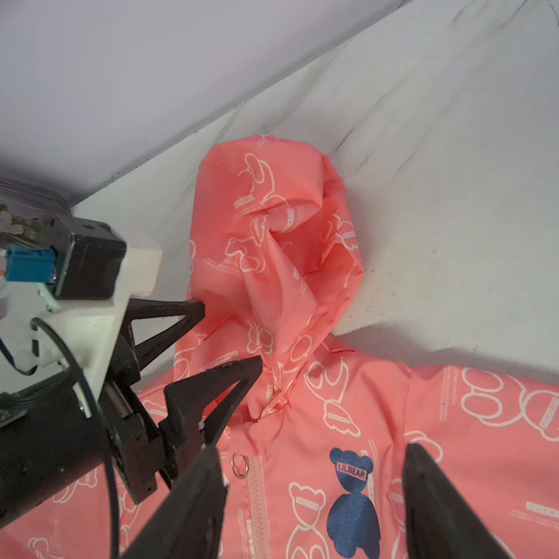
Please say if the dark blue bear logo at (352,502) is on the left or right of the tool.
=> Hmm, right.
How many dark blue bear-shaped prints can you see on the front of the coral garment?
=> There is one dark blue bear-shaped print.
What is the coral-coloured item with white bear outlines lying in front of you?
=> It is a piece of clothing that looks like a jacket.
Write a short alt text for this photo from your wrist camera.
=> Black robot gripper beside a coral bear-print jacket
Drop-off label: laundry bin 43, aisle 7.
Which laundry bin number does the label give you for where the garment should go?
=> The label gives laundry bin 43.
